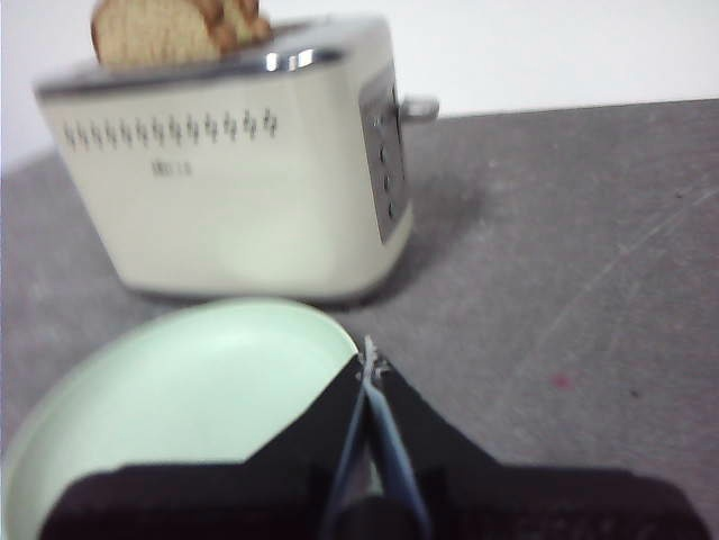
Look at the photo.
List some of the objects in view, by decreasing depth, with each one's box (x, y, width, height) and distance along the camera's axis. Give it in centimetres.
- bread slice: [92, 0, 146, 68]; 35.2 cm
- light green plate: [2, 300, 354, 240]; 33.2 cm
- cream toaster: [36, 17, 402, 285]; 31.4 cm

